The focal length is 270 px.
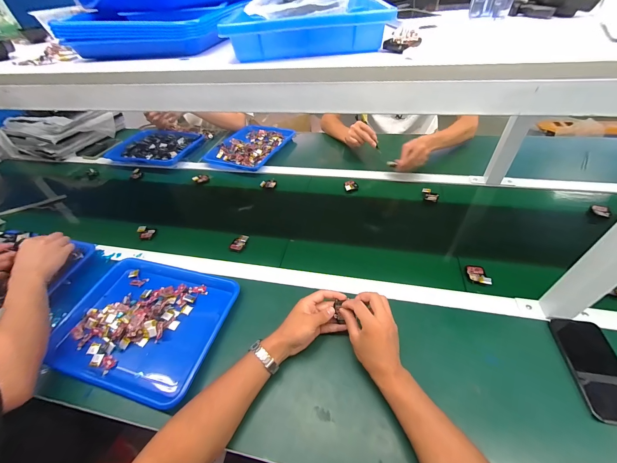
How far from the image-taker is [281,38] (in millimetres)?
336

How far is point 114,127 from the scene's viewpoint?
3.897ft

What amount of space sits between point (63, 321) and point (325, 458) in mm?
572

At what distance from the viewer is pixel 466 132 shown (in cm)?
88.7

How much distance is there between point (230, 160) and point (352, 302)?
28.62 inches

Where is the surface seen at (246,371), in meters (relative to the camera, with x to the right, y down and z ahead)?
(-0.098, 0.222, 0.422)

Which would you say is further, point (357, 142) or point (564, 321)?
point (357, 142)

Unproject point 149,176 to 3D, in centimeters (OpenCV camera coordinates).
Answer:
(-59.1, -20.5, 98.8)

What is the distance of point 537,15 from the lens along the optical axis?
1.392 ft

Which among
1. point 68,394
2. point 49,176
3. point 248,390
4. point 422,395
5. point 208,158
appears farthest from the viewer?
point 49,176

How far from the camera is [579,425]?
38.4 cm

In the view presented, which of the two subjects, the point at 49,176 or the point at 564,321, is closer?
the point at 564,321

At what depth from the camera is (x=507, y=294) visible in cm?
53.4

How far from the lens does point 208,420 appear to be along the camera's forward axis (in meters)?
0.378

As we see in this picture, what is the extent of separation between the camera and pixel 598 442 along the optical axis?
1.226ft

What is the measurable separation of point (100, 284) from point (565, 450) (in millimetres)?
868

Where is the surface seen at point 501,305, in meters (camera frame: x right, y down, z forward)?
(0.375, 0.143, 0.519)

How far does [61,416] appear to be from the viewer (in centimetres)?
55.9

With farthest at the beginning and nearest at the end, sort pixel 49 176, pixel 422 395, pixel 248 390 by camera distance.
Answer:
pixel 49 176 > pixel 248 390 > pixel 422 395

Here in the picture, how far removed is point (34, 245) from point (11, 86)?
0.309 metres

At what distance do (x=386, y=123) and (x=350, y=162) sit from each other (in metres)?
0.265

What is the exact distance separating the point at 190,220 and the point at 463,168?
169.2cm

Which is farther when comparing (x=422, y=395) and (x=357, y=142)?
(x=357, y=142)
